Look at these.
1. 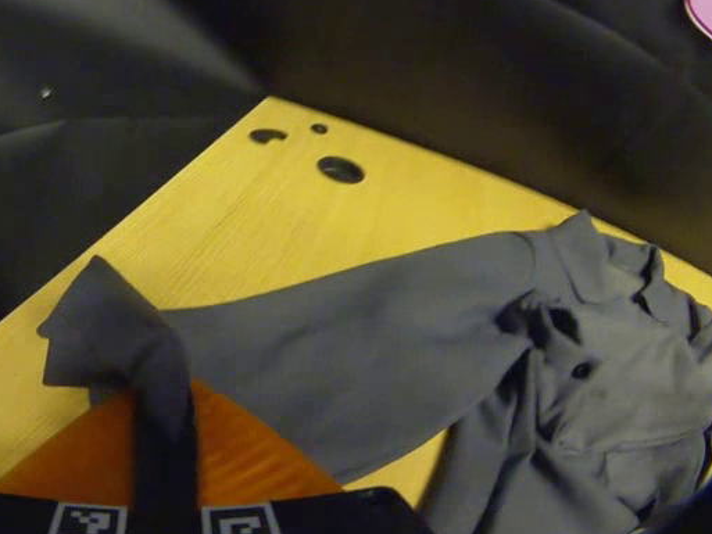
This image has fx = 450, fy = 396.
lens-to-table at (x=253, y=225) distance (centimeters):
37.0
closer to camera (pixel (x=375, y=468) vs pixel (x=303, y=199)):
pixel (x=375, y=468)
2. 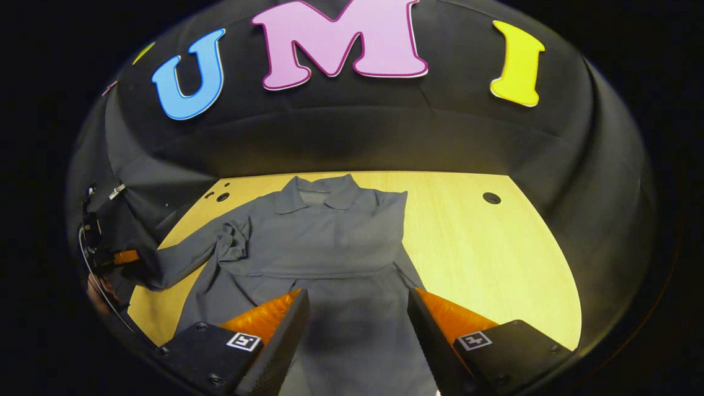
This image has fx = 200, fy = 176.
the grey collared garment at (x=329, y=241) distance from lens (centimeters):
38.6
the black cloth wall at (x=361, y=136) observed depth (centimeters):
49.9
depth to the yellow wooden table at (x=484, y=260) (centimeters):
29.9
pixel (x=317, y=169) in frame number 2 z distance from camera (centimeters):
62.7
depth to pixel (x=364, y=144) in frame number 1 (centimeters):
52.3
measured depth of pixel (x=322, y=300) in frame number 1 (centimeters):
31.8
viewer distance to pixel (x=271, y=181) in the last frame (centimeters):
65.0
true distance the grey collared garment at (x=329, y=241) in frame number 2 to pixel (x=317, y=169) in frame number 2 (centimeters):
32.3
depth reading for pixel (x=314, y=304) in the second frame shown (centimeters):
27.0
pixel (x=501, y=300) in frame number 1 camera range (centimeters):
35.7
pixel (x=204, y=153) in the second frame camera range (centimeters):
55.3
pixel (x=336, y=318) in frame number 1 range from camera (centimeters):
30.7
